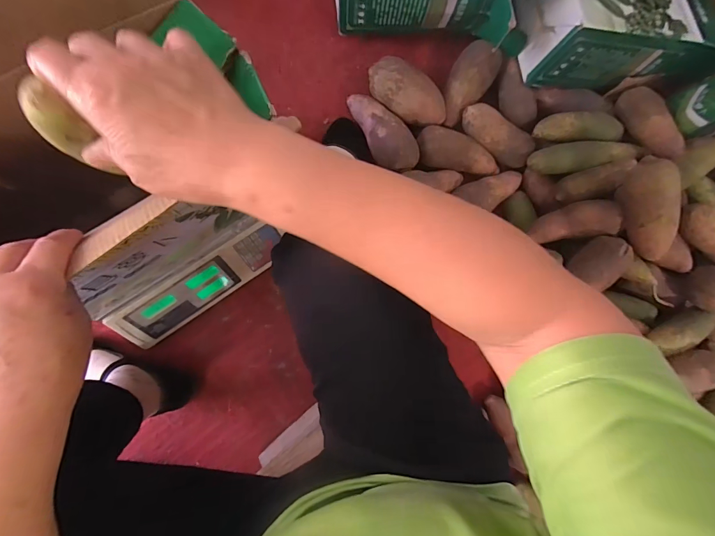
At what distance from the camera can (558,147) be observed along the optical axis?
66.0cm

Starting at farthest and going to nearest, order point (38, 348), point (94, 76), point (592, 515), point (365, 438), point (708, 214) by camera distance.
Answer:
1. point (708, 214)
2. point (365, 438)
3. point (38, 348)
4. point (94, 76)
5. point (592, 515)

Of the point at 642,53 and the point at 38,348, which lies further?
the point at 642,53

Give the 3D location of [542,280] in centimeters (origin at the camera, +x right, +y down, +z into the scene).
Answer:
(9.3, 0.6, 18.0)

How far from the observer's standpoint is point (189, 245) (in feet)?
1.807

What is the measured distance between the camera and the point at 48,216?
1.419 feet

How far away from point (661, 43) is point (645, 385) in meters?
0.759

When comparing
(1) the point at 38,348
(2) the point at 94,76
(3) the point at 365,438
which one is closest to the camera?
(2) the point at 94,76

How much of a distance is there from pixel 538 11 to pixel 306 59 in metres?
0.434

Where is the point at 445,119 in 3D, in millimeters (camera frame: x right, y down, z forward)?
(175, -295, 710)

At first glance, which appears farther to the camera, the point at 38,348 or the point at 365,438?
the point at 365,438

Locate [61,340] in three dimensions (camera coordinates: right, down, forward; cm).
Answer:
(-18.1, 4.4, 21.8)

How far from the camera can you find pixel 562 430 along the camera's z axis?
163mm

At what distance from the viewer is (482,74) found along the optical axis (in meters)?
0.693

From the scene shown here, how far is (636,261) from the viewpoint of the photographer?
656 mm

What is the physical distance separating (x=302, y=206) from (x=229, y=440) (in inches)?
25.20

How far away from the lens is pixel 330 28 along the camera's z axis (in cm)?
70.7

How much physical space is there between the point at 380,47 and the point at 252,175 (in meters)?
0.691

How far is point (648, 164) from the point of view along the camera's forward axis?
23.24 inches

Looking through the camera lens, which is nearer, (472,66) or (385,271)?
(385,271)

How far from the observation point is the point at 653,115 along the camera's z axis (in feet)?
2.159

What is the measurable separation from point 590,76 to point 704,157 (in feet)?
0.789

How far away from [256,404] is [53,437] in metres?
0.492
